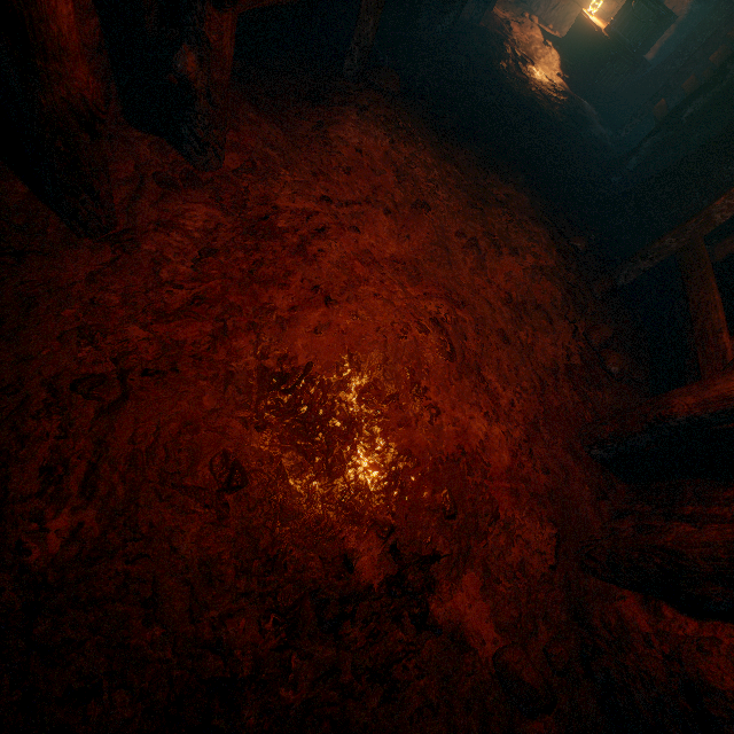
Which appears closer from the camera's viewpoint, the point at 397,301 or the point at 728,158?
the point at 397,301

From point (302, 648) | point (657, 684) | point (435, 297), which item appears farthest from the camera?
point (435, 297)

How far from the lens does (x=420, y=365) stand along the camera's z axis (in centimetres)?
270

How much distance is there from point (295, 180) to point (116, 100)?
1.39 meters

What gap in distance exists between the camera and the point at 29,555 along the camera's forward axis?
1468 mm

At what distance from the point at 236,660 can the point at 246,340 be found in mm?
1664

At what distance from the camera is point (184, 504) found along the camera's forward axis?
1732mm

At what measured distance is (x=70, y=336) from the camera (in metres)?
1.97

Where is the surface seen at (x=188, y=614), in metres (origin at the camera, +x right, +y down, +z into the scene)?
(-0.79, 1.10, 1.63)

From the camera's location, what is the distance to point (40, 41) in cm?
150

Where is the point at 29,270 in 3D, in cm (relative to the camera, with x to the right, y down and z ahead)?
(-188, -54, 204)

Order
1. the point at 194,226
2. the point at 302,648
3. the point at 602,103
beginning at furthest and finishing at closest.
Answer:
the point at 602,103 > the point at 194,226 > the point at 302,648

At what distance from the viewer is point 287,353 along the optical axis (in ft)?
7.94

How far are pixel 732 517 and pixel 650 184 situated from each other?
5.23 meters

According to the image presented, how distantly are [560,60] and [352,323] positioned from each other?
11.9m

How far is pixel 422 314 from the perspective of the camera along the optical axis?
301 centimetres

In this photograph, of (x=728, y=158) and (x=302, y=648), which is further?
(x=728, y=158)

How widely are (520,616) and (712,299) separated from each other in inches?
125

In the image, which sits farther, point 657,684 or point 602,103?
point 602,103

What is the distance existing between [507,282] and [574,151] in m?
4.79

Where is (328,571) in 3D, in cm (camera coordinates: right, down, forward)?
(-20, 104, 186)

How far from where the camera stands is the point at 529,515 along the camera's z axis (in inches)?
101

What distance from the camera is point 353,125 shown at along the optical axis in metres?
4.05
